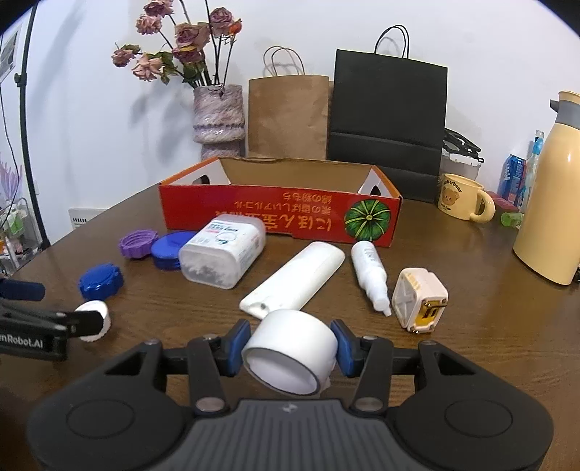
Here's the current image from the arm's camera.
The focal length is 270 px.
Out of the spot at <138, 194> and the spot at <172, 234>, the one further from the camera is the spot at <138, 194>.
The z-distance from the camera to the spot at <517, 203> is 54.2 cm.
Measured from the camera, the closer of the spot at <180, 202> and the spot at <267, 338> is the spot at <267, 338>.
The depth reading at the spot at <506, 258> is 34.2 cm.
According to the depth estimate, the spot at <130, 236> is 31.3 cm from the camera.
